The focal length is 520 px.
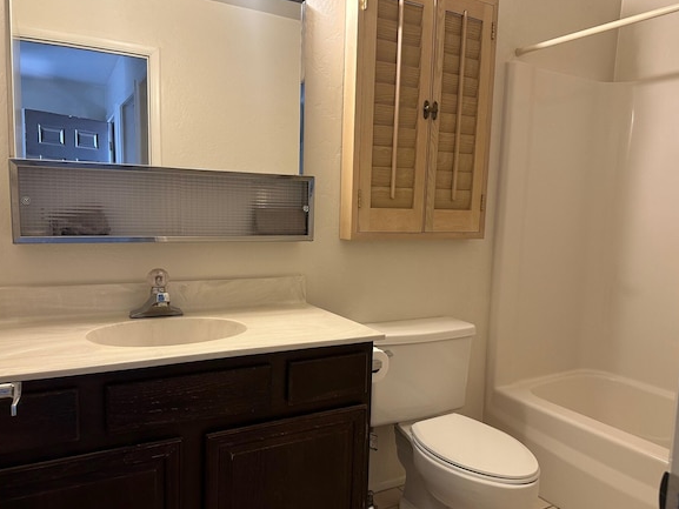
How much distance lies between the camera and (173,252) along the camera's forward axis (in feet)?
5.67

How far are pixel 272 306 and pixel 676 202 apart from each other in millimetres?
1959

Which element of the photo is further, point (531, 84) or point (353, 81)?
point (531, 84)

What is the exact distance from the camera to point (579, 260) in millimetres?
2715

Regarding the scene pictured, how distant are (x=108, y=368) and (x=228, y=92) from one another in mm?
999

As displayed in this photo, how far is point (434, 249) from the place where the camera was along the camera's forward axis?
2.28 meters

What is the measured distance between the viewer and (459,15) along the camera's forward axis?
2.07 m

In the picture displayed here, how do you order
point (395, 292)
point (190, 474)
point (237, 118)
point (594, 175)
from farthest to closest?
point (594, 175) > point (395, 292) > point (237, 118) > point (190, 474)

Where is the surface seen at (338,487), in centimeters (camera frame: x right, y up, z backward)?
(0, -70, -155)

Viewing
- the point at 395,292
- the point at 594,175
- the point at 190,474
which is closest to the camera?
the point at 190,474

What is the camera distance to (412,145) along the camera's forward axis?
2.03 metres

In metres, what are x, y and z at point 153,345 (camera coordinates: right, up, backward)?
(-0.58, -0.28, -1.61)

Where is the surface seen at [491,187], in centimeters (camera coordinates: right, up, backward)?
(70, 31, -240)

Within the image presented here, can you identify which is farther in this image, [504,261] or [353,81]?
[504,261]

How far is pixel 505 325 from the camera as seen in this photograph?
2.47 metres

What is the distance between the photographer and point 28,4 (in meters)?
1.45

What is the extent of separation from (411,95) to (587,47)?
48.1 inches

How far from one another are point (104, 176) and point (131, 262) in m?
0.28

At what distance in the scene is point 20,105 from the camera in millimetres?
1460

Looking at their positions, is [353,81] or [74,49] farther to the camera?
[353,81]

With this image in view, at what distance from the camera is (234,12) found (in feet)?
5.72

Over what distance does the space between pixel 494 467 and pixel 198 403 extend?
0.95 meters

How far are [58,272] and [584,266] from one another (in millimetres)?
2437
